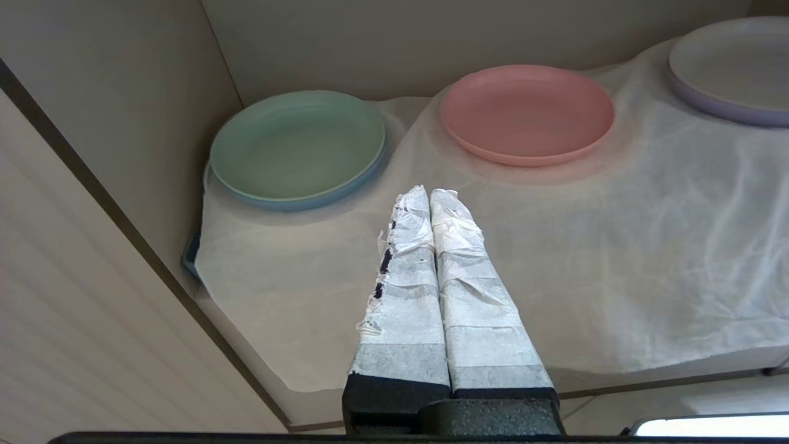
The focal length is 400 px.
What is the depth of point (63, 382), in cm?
48.7
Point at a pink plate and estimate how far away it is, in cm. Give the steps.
Location: (527, 113)
Endpoints: (441, 115), (614, 115)
Size in the image = 614 - 441 = 173 px
Actual size ≈ 19.5 cm
Distance from the camera = focal length * actual size / size in the image = 400 * 19.5 / 173 = 45.1 cm
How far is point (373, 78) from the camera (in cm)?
62.9
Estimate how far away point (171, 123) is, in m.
0.416
